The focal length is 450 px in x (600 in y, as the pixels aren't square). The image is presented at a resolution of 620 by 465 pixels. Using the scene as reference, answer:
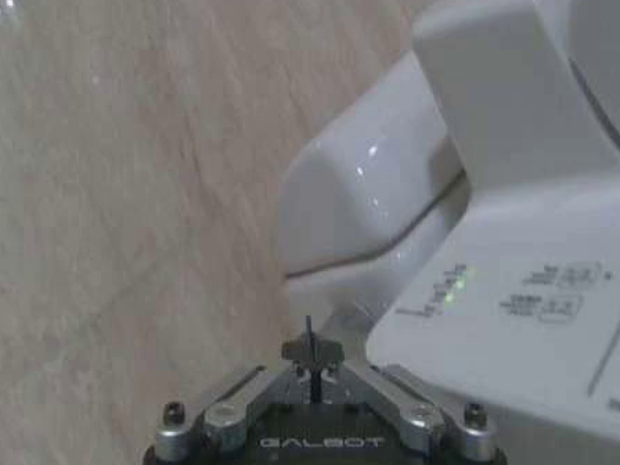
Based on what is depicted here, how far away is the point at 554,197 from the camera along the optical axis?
23.2cm

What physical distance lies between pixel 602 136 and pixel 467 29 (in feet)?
0.244

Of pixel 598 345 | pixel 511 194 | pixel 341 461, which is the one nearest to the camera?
pixel 341 461

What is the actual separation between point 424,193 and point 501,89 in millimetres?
94

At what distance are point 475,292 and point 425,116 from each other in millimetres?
145

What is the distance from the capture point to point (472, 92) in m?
0.247

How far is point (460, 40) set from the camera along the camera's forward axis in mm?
239

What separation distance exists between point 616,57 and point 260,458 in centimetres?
19.1

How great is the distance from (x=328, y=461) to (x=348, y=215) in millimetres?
216

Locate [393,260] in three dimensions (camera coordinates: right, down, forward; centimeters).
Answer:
(5.6, 1.5, 30.8)

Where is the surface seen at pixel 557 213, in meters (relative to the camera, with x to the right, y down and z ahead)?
(0.123, -0.007, 0.227)

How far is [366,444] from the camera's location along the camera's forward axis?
0.117 metres

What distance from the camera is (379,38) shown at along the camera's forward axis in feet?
1.668

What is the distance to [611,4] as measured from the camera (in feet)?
0.611

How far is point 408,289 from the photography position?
25.2 cm

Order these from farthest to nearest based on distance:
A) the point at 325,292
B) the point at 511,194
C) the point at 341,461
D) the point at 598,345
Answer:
the point at 325,292
the point at 511,194
the point at 598,345
the point at 341,461

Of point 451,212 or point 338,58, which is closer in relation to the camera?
point 451,212

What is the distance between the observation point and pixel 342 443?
116mm

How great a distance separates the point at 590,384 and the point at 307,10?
398 millimetres

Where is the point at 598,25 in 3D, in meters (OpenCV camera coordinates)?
(0.123, -0.066, 0.192)

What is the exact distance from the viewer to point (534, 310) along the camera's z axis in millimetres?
184

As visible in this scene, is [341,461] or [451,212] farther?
[451,212]

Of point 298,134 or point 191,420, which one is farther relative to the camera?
point 298,134
